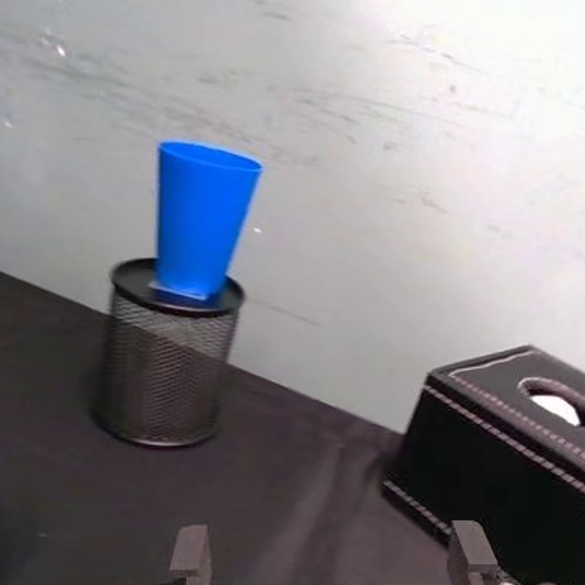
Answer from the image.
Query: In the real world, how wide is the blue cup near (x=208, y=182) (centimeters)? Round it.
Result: It's about 5 cm across.
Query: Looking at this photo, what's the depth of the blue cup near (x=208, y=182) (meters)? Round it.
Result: Roughly 0.33 m from the viewpoint.
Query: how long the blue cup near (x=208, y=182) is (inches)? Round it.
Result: Roughly 4 in.
